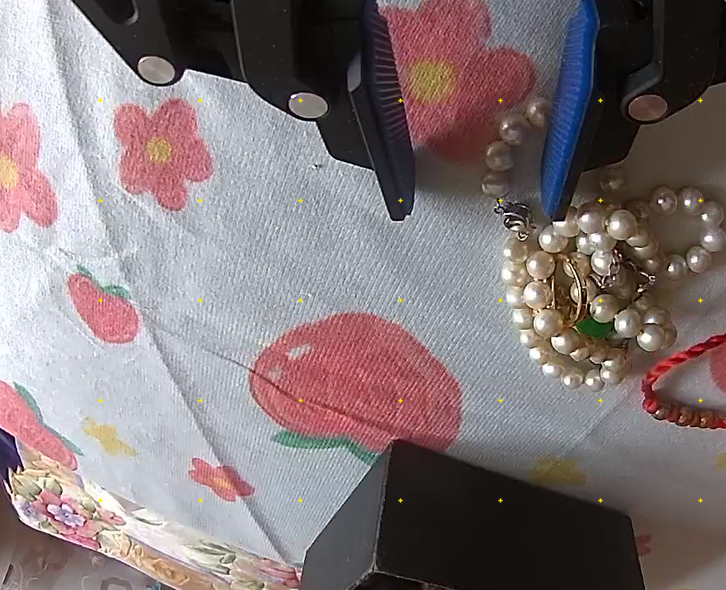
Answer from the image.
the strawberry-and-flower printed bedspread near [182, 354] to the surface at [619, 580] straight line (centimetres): 20
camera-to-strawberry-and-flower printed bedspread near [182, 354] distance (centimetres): 18
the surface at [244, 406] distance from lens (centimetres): 20
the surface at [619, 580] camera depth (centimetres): 17
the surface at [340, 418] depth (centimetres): 19
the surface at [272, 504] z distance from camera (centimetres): 24
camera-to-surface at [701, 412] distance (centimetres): 16
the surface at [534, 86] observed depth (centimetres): 11
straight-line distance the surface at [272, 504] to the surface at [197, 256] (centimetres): 14
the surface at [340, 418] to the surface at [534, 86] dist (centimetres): 13
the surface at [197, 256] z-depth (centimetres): 16
